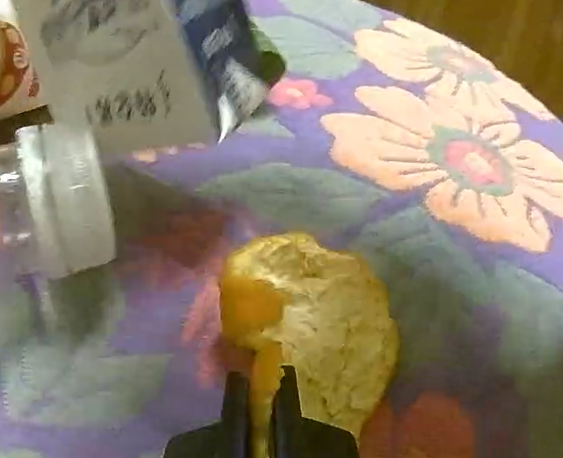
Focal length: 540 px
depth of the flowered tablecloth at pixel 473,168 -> 9 in.
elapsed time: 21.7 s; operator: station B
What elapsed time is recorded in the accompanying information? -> The recorded elapsed time is 21.7 s.
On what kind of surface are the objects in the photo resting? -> The objects are resting on a surface covered with a patterned cloth.
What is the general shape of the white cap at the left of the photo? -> The white cap is round, in the form of a short cylinder.
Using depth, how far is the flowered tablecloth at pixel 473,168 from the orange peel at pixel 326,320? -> 5 in.
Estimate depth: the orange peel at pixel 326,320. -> 5 in.
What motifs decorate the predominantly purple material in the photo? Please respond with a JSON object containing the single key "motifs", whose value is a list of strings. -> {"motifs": ["flowers", "leaves"]}
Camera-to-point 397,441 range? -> 5 in.
